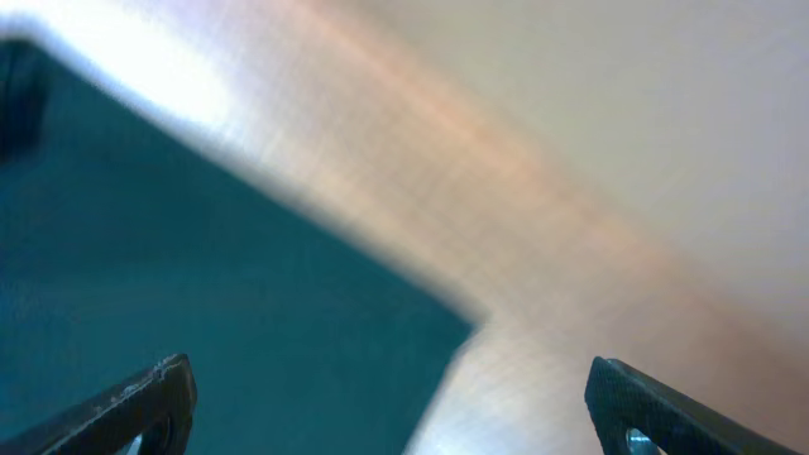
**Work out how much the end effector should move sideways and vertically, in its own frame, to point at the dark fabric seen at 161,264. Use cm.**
left 14.6 centimetres; down 5.2 centimetres

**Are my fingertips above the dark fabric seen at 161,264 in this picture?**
no

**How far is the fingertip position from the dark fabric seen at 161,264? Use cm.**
20.9 centimetres

